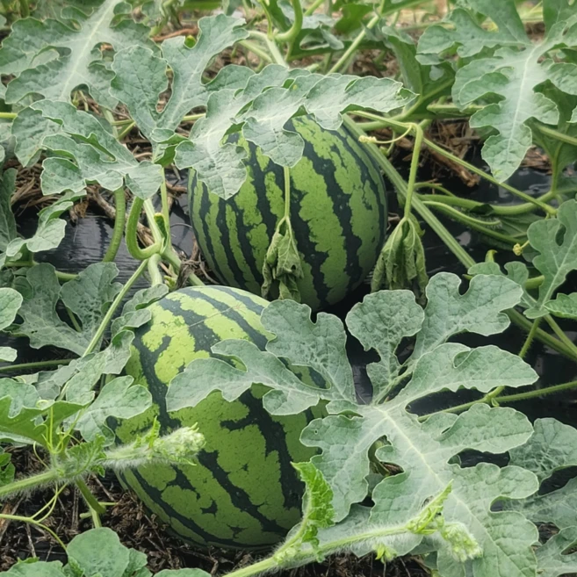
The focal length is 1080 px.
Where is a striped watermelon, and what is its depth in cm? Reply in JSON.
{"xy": [232, 430], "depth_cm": 88.5}
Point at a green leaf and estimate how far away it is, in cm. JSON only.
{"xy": [275, 119], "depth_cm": 91.0}
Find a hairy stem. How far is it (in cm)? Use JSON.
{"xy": [464, 163], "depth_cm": 118.4}
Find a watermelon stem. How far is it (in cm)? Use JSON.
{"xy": [114, 307], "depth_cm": 98.4}
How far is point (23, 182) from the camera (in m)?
1.301
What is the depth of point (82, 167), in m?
0.913
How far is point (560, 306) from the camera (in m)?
0.963
